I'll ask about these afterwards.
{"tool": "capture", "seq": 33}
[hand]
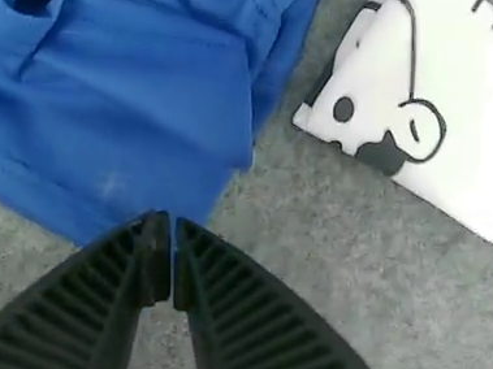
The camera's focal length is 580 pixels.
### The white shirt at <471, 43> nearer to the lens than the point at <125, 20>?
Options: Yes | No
No

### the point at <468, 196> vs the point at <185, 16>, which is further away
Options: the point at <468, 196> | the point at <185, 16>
the point at <468, 196>

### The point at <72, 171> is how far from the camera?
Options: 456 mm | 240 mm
240 mm

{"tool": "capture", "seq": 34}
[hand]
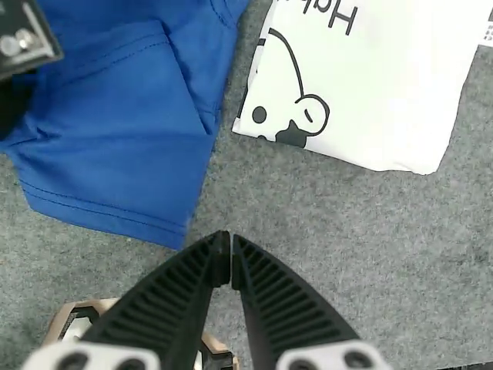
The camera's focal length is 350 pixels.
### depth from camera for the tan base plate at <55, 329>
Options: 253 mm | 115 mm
253 mm

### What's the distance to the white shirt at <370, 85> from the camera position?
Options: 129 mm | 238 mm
238 mm

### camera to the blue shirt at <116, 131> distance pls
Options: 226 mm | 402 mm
226 mm

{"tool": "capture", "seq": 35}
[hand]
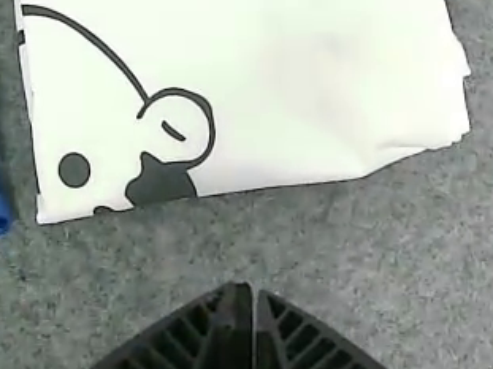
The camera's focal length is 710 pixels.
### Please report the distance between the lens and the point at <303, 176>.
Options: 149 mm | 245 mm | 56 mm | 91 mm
245 mm

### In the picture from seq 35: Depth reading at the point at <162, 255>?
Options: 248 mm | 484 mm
248 mm

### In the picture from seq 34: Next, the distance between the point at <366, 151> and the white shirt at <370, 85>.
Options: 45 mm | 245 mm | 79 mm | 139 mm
45 mm

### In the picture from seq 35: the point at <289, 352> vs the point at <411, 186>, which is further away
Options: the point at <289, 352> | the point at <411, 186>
the point at <411, 186>

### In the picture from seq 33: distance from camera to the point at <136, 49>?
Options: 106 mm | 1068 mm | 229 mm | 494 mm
229 mm

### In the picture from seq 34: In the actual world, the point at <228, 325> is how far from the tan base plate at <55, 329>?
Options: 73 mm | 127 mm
127 mm

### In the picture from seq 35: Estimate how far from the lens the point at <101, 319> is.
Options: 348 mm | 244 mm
244 mm

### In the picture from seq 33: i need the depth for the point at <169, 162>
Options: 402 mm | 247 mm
247 mm

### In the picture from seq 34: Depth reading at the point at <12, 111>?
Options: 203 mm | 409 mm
203 mm

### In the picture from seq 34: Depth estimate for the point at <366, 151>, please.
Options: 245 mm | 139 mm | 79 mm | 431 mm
245 mm

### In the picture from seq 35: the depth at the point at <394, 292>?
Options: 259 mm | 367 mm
259 mm

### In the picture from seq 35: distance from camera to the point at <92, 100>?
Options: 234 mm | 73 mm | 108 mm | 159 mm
234 mm

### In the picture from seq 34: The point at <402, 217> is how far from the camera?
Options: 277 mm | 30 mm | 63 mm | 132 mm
277 mm

